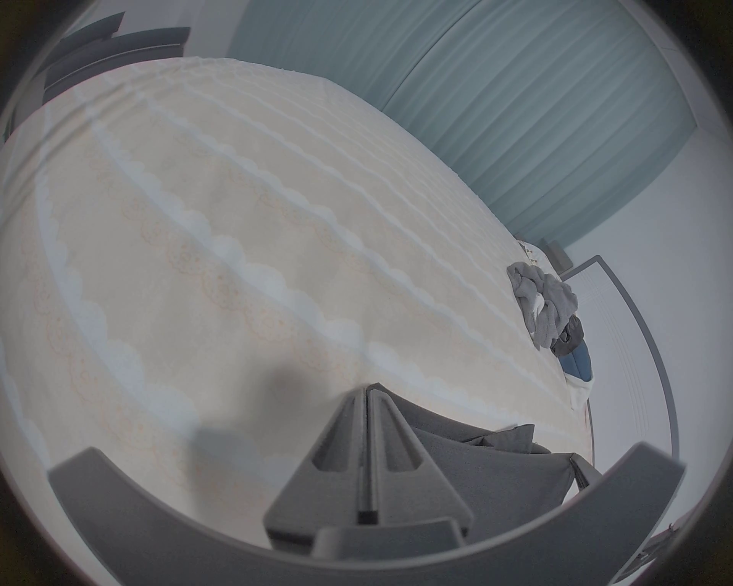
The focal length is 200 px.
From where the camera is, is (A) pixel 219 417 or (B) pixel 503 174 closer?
(A) pixel 219 417

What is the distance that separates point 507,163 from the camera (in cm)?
98.3

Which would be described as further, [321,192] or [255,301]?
[321,192]

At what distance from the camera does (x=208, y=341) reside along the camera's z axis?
0.245 feet

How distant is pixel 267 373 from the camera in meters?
0.084

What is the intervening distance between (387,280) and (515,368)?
23.3cm

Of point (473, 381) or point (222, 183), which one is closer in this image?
point (222, 183)

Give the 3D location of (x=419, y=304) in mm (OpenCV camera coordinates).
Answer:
(46, 10, 168)

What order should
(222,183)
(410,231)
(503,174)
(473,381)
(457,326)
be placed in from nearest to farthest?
(222,183) < (473,381) < (457,326) < (410,231) < (503,174)

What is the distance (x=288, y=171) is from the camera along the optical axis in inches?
6.26

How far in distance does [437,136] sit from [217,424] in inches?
61.18

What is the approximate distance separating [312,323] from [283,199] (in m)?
0.102

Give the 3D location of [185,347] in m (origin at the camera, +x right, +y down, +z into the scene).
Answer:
(-0.080, 0.024, 0.067)

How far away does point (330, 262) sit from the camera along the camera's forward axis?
13.7cm

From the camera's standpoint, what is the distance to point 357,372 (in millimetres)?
109

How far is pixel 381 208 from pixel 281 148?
129mm

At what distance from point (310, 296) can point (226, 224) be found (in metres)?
0.071

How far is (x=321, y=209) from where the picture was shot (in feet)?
0.520

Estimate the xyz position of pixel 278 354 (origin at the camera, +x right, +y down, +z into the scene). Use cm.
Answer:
(-4.3, 3.0, 9.0)

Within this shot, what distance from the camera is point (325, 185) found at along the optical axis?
0.179 m

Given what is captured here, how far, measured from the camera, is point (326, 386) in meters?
0.096

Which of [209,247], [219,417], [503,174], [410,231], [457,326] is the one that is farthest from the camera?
[503,174]

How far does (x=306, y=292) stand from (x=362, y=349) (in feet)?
0.157
